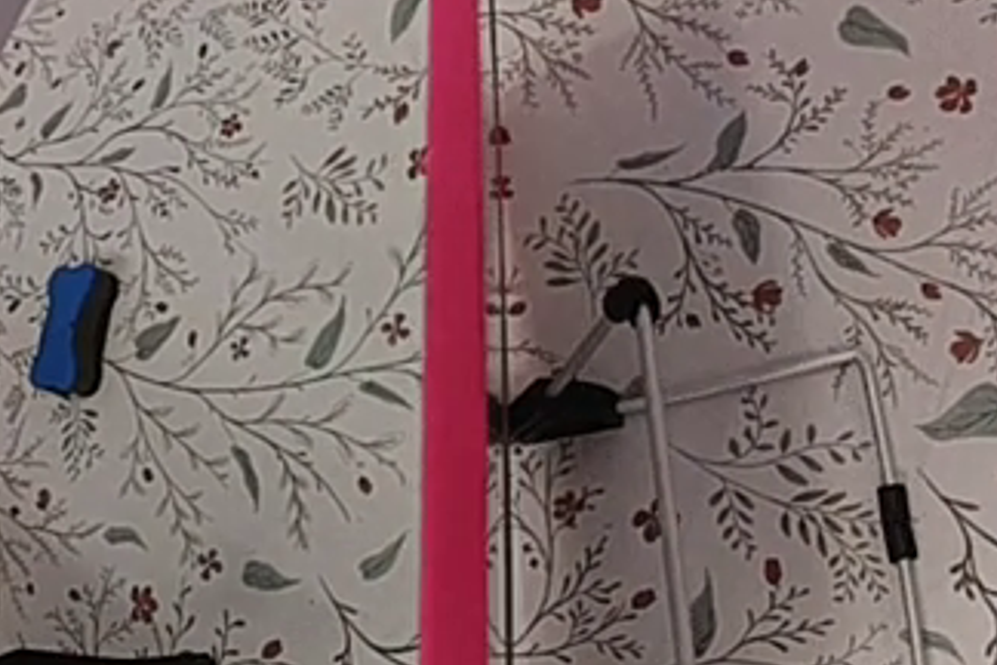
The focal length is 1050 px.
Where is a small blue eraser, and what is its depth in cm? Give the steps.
Pixel: (81, 290)
Endpoints: (62, 391), (87, 267)
Apparent size = sqrt((87 - 62)**2 + (391 - 267)**2) = 126 px
Real size ~ 6.7 cm
Depth = focal length * real size / apparent size = 1050 * 6.7 / 126 = 55.8 cm
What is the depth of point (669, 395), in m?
0.39
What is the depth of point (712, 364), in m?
0.38
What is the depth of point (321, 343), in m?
0.47
